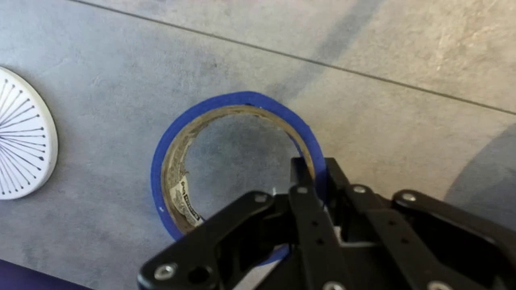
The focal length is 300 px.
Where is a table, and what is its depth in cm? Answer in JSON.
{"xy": [113, 88], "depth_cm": 21.2}
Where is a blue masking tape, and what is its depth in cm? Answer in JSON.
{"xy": [238, 98], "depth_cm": 15.2}
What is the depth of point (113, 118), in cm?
21.7
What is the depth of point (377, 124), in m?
0.19
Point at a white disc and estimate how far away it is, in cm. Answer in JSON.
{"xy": [24, 153], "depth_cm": 22.6}
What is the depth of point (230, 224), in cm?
10.4
